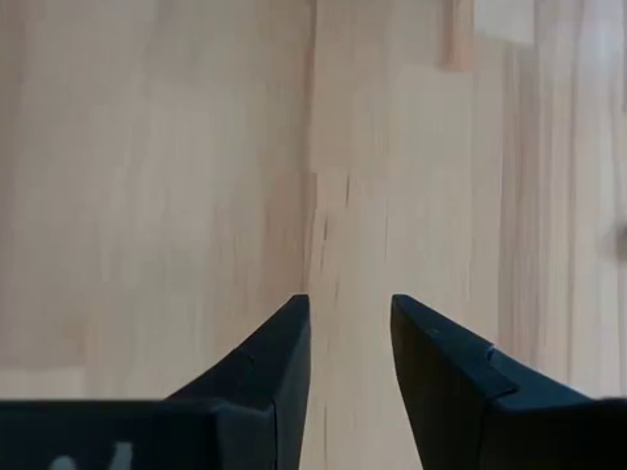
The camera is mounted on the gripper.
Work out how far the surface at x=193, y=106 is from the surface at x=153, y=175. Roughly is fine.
37 millimetres

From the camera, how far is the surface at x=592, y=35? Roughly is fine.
265 millimetres

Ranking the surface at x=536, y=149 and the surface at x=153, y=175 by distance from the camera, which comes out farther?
the surface at x=536, y=149

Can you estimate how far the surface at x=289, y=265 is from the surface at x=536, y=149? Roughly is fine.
163 millimetres

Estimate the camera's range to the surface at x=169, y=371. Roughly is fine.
186 millimetres

